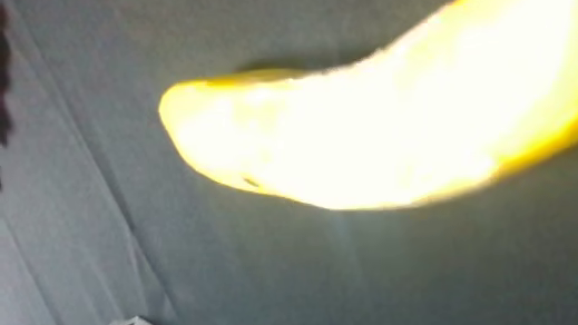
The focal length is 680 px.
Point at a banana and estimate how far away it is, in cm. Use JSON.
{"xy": [513, 71], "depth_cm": 11.5}
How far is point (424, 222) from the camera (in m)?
0.193
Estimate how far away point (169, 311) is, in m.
0.338
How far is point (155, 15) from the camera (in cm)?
24.5
